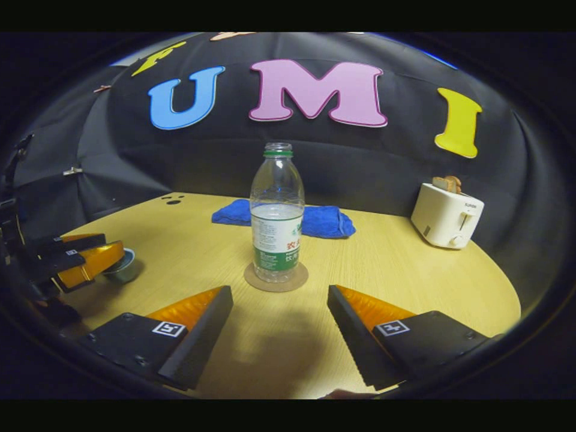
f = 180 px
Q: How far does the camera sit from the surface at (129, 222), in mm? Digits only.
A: 394
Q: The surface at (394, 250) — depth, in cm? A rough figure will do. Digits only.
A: 35
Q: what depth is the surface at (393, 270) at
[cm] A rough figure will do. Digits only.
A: 28
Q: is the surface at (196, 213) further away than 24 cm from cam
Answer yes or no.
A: yes
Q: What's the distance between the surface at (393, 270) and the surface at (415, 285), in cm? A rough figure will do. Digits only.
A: 6
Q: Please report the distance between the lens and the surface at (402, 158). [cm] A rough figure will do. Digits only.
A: 44
